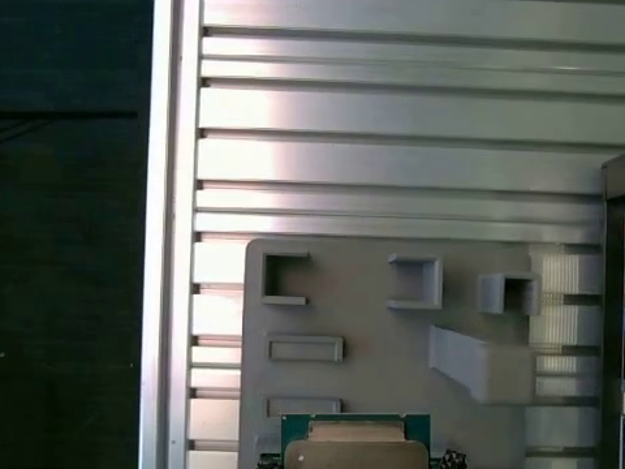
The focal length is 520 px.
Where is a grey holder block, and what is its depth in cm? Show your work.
Location: (498, 371)
Edges: (473, 397), (486, 341)
Apparent size = sqrt((486 - 473)^2 + (397 - 341)^2) = 57 px
Physical size ≈ 2.9 cm
Distance from the camera = focal length * physical size / apparent size = 520 * 2.9 / 57 = 26.5 cm
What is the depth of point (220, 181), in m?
0.40
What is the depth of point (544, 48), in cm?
40.1
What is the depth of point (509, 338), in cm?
39.4
